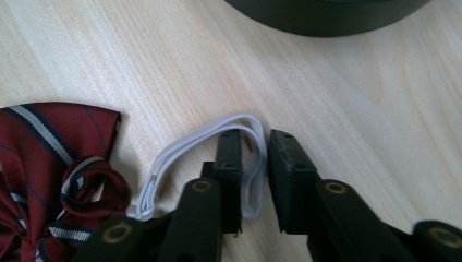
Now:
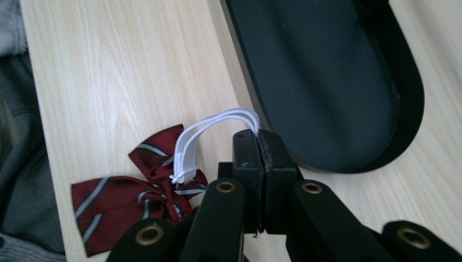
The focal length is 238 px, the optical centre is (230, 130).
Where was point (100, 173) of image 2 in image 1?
out of view
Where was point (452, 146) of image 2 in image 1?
out of view
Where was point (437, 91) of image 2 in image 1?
out of view
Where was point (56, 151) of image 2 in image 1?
out of view
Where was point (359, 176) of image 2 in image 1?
[421, 27]
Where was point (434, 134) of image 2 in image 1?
out of view
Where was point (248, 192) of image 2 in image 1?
on the gripper
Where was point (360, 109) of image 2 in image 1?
out of view
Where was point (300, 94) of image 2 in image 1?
out of view
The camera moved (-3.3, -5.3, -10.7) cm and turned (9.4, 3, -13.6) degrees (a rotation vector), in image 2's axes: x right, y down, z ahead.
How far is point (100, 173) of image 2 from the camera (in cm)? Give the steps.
Same point in image 1: out of view, so can't triangulate
Depth by eye ≈ 21.4 cm
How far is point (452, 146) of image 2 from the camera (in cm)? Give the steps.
Same point in image 1: out of view, so can't triangulate
Depth by eye ≈ 24.3 cm
